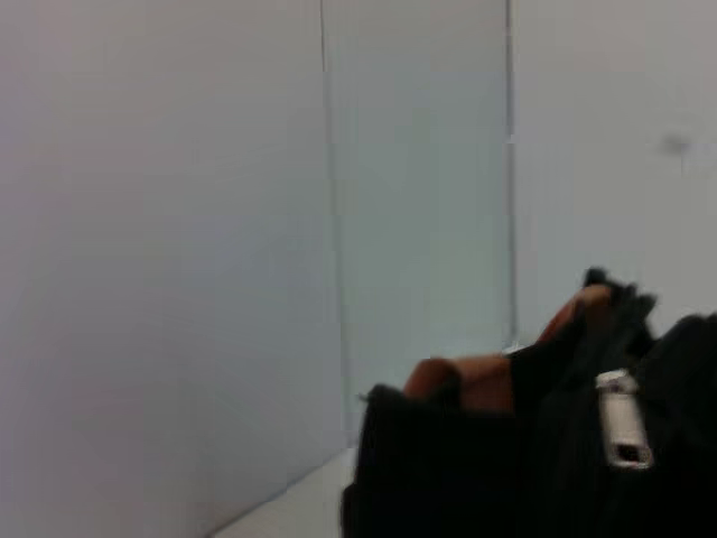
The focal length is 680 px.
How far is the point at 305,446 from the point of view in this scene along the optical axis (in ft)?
2.016

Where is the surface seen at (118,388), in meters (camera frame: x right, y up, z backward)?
(-0.156, -0.078, -0.461)

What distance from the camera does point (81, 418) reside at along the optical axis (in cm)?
44.1

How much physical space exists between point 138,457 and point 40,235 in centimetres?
16.8

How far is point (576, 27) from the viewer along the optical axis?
84.5 cm

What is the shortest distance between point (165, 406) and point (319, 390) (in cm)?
17.0

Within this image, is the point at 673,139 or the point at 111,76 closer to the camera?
the point at 111,76

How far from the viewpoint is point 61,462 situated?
17.00 inches

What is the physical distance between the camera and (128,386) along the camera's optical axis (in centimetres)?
46.6

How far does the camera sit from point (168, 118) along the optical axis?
18.80 inches

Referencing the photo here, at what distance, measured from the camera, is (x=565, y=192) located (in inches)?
35.08

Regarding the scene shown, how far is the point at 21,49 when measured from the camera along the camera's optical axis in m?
0.398

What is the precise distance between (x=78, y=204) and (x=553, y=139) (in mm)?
641

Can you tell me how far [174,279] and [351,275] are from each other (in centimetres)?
20.9

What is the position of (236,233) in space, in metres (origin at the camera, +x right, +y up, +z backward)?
(-0.089, 0.030, -0.535)

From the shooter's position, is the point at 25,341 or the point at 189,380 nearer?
the point at 25,341

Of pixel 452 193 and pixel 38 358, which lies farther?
pixel 452 193
